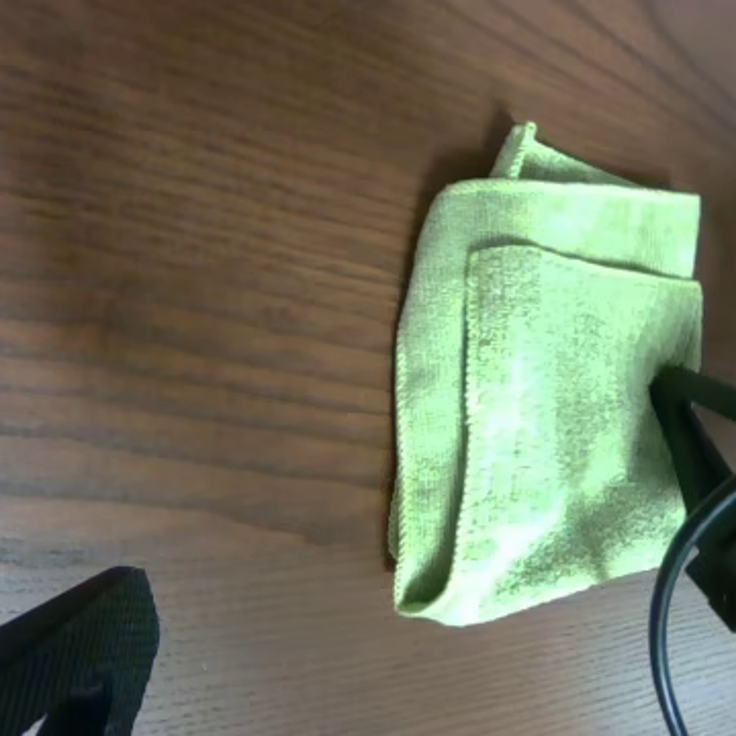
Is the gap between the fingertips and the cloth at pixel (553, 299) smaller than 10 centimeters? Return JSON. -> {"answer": false}
